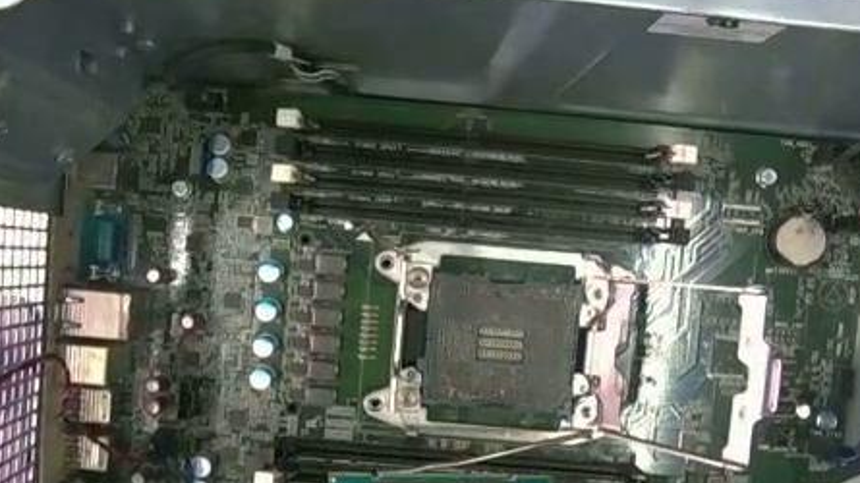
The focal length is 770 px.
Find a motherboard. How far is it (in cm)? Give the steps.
Pixel: (319, 286)
Endpoints: (71, 371), (843, 407)
Span in pixels = √((843 − 71)² + (407 − 371)²) = 773 px
True span ≈ 30.3 cm
Distance from the camera = focal length × true span ÷ span in pixels = 770 × 30.3 ÷ 773 = 30.2 cm
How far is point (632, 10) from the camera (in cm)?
15.6
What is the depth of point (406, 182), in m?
0.30
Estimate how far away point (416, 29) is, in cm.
20.2
